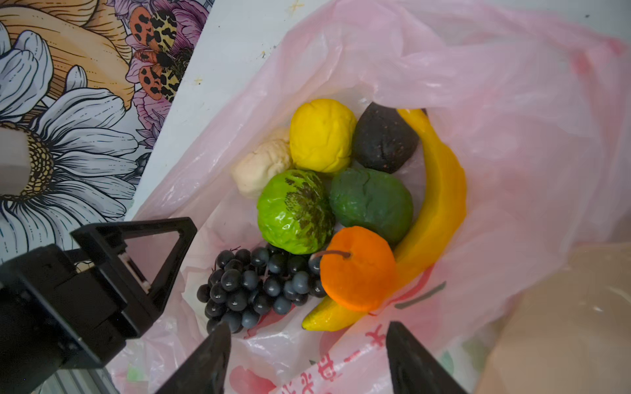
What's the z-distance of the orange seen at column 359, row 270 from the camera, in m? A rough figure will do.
0.15 m, roughly.
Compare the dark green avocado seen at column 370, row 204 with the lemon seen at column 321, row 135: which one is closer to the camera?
The dark green avocado is closer.
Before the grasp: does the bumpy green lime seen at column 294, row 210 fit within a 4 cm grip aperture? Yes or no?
No.
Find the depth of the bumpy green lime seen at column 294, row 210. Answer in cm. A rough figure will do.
I'd say 18 cm.
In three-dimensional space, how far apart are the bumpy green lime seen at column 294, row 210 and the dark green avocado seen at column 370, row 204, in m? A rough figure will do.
About 0.06 m.
